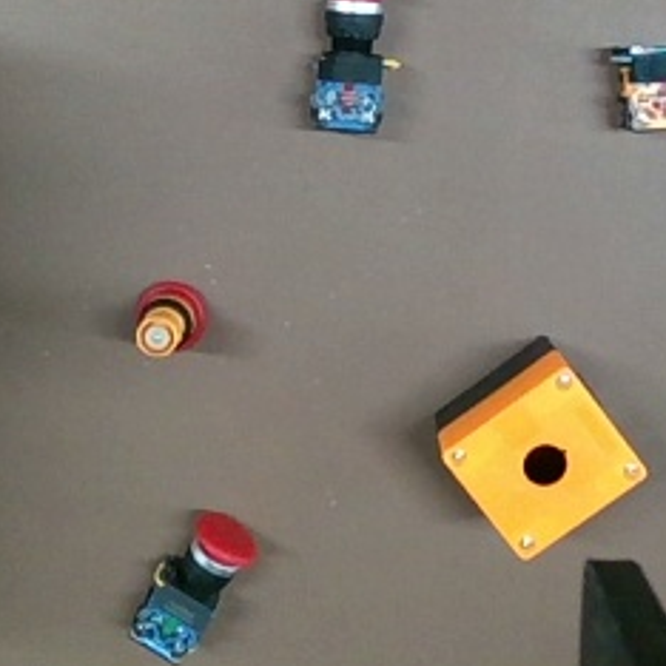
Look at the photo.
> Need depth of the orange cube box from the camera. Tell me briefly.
The orange cube box sits about 21.4 inches away.
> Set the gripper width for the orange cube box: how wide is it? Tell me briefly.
Something like 3.0 inches.
